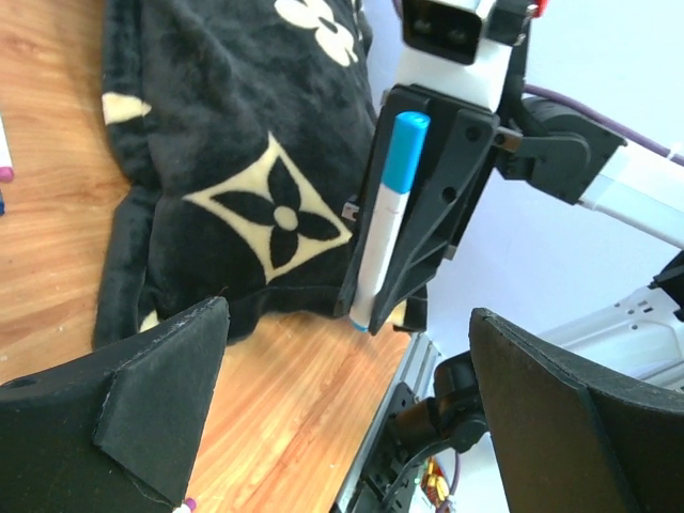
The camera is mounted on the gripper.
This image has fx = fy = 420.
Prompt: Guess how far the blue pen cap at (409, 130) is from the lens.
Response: ~157 mm

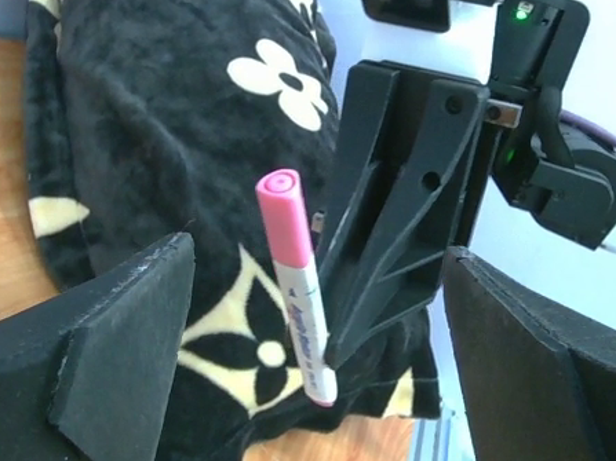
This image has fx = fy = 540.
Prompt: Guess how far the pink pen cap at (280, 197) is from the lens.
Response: ~147 mm

